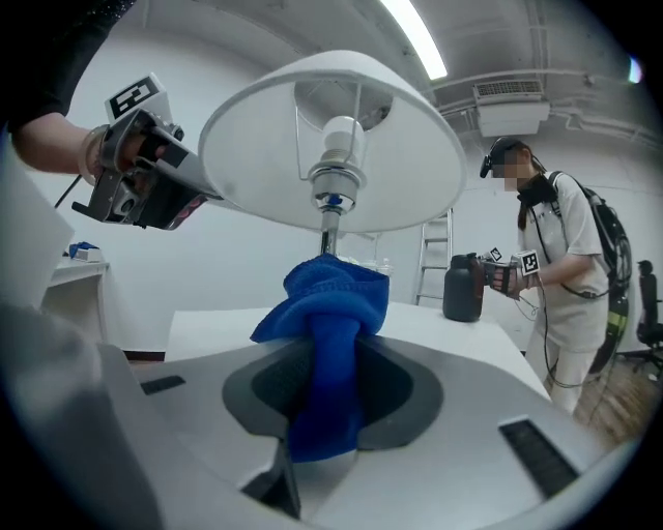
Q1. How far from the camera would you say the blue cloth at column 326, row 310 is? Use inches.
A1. 3.6 inches

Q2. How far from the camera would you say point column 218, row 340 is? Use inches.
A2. 8.3 inches

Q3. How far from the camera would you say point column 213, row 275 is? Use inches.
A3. 44.1 inches

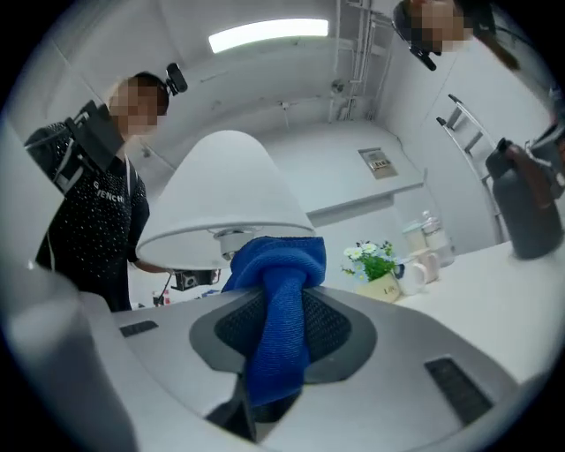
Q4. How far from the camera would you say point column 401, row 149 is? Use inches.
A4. 63.9 inches

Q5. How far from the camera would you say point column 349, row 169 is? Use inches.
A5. 63.9 inches

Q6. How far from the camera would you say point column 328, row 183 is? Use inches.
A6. 63.1 inches

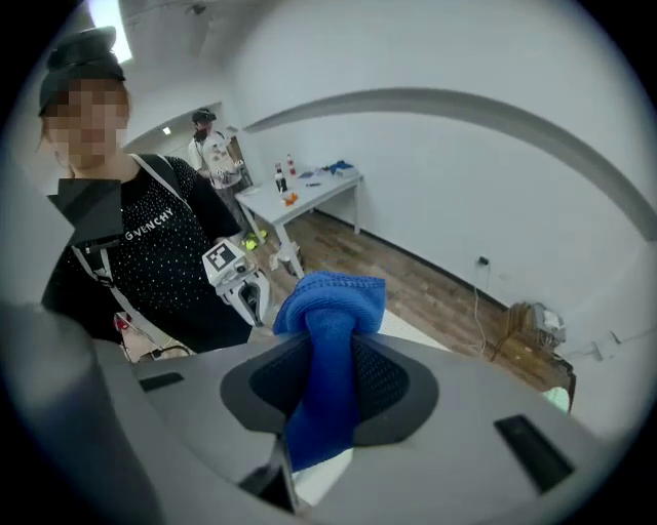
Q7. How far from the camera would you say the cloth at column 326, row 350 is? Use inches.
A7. 3.5 inches

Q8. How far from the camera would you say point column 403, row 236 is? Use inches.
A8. 58.6 inches

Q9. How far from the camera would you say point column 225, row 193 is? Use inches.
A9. 56.1 inches

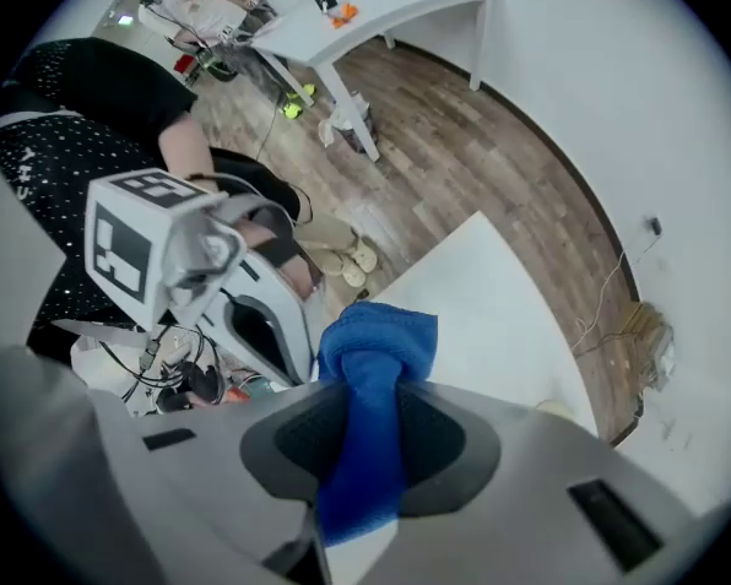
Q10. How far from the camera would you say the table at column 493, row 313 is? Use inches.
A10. 10.7 inches

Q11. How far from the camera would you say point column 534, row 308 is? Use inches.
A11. 9.7 inches

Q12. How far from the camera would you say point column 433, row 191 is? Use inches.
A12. 38.2 inches

